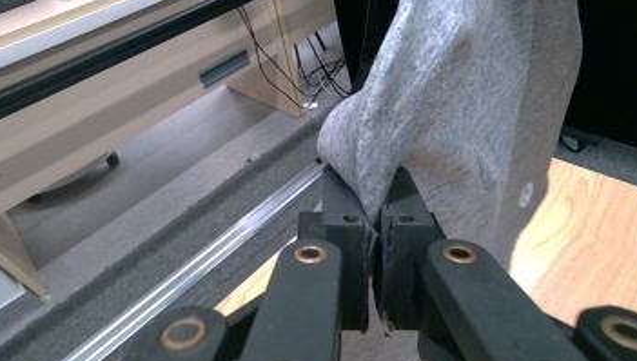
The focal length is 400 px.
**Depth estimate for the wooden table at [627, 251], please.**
42 cm

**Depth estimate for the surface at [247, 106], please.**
190 cm

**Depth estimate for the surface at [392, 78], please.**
9 cm

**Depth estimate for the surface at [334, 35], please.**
231 cm

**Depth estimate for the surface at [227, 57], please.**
141 cm

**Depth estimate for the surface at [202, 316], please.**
6 cm

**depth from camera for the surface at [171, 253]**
131 cm

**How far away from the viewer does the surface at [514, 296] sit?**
6 cm

